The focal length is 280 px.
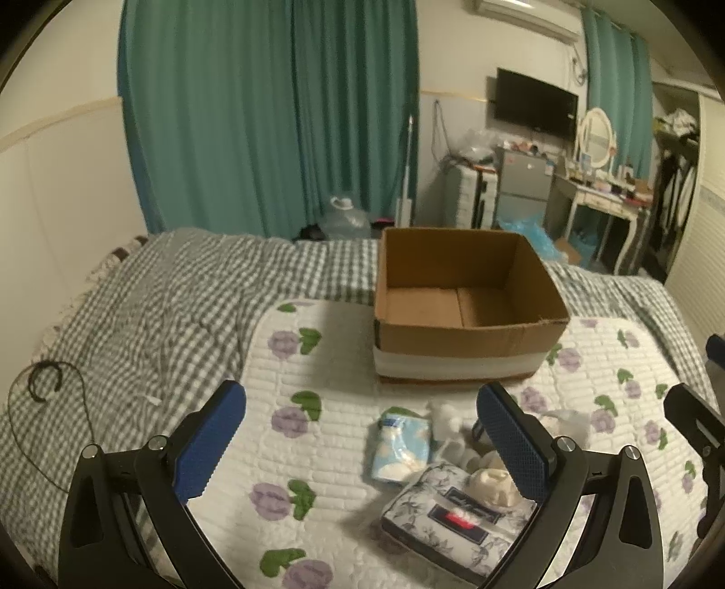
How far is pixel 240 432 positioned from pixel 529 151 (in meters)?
2.097

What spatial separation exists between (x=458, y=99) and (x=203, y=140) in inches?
67.09

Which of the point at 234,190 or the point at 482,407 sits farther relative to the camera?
the point at 234,190

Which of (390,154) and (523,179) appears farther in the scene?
(390,154)

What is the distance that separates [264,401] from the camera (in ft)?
1.052

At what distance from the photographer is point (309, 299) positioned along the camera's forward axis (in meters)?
0.440

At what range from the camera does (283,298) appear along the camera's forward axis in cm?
45.2

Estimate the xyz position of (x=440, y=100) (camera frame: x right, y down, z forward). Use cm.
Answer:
(58.4, -147.3, 155.8)

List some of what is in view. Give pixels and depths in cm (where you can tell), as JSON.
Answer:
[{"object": "black cable", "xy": [47, 364]}, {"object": "grey checked duvet", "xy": [150, 308], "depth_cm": 45.0}, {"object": "open brown cardboard box", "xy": [471, 331], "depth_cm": 25.0}, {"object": "water jug", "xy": [345, 218]}, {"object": "light blue tissue pack", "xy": [401, 446], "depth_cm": 25.7}, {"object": "floral tissue pack", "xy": [447, 517], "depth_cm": 16.3}]

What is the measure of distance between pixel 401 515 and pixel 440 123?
218.2cm

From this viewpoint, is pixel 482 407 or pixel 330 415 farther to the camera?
pixel 330 415

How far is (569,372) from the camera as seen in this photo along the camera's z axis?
0.317 m

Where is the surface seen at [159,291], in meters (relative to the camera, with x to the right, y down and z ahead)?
(-0.416, -0.028, 0.476)

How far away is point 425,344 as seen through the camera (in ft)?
0.881

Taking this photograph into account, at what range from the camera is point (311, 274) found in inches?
19.83

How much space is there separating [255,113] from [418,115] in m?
1.152

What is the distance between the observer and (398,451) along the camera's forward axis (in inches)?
9.97

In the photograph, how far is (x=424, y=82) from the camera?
1504 mm
